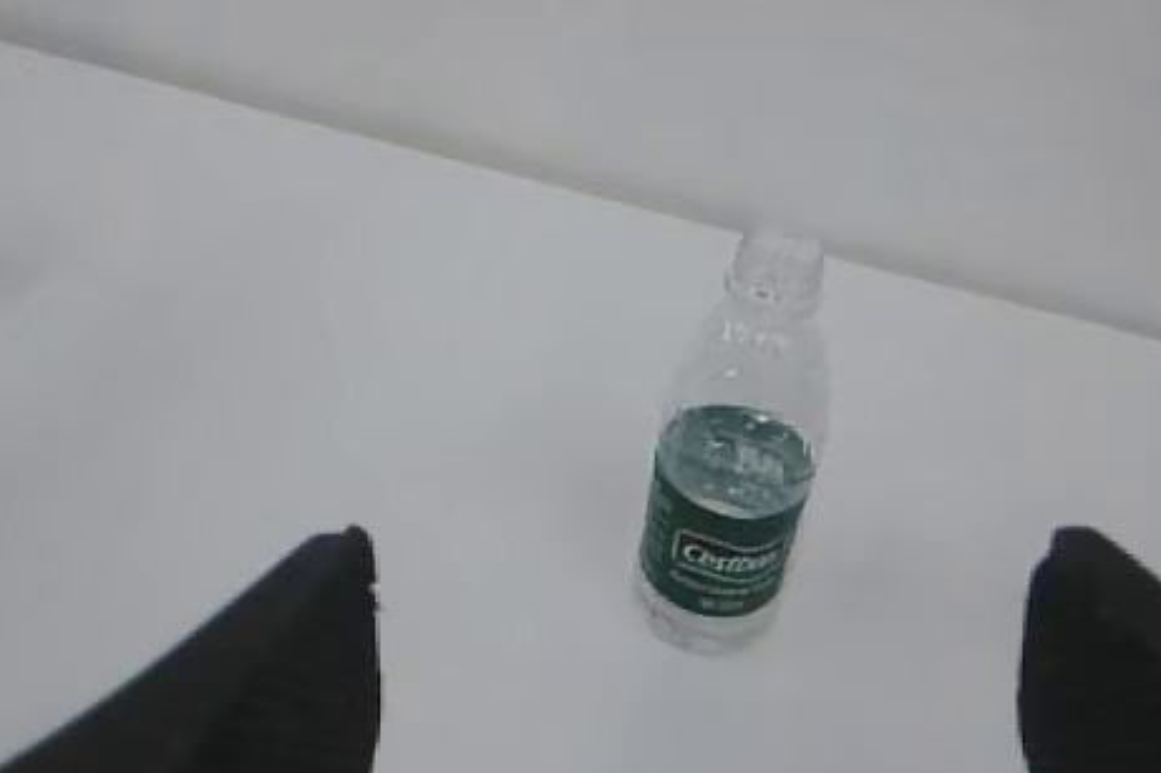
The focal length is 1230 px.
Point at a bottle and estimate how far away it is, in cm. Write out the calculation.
Pixel: (734, 464)
Opposite edges: (658, 423), (820, 460)
Span in the image = sqrt((820 - 658)^2 + (460 - 423)^2) = 166 px
Real span: about 5.9 cm
Distance from the camera = focal length * real span / span in the image = 1230 * 5.9 / 166 = 43.7 cm
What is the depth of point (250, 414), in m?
0.55
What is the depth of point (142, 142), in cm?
70.9
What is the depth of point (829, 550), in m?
0.53
